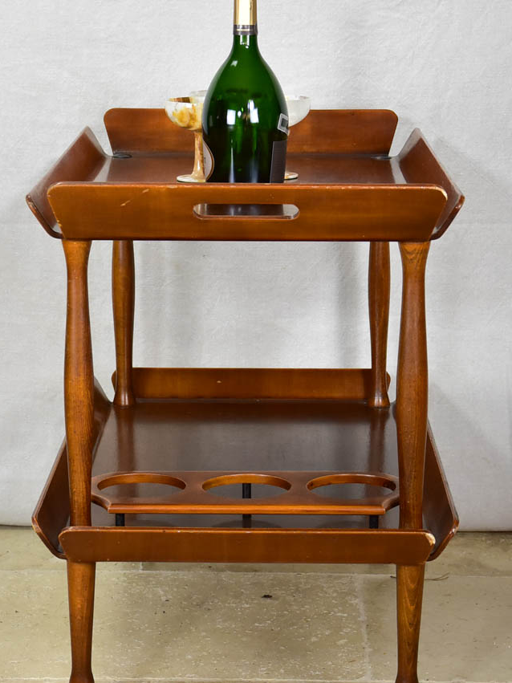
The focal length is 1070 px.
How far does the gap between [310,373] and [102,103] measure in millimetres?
685

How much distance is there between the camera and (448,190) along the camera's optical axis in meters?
1.43

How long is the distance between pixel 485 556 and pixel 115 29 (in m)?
1.30

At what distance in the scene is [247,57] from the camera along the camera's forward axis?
62.8 inches

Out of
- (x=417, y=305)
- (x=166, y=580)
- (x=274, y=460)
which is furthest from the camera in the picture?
(x=166, y=580)

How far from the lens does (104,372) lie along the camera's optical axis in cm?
227

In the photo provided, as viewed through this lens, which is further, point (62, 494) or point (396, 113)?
point (396, 113)

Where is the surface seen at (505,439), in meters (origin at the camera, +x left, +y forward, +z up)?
(-0.54, 2.31, -0.21)

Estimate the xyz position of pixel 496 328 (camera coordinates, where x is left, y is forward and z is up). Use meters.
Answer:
(-0.50, 2.25, 0.03)

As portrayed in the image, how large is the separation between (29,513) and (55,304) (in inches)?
18.4

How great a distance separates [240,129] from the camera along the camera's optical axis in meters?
1.54

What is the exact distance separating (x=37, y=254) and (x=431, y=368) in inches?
33.9

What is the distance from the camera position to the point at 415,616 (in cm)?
156

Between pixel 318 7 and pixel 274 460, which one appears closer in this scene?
pixel 274 460

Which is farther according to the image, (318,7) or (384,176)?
(318,7)

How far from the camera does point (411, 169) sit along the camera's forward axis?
1731 millimetres

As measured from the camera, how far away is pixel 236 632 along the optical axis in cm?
190

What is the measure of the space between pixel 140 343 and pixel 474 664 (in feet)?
3.10

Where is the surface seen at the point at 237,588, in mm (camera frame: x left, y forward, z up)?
(36, 2062, -477)

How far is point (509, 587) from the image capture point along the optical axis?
208cm

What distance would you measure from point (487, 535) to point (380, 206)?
116 centimetres

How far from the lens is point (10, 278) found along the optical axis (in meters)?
2.23

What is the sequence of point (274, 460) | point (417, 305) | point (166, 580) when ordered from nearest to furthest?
1. point (417, 305)
2. point (274, 460)
3. point (166, 580)
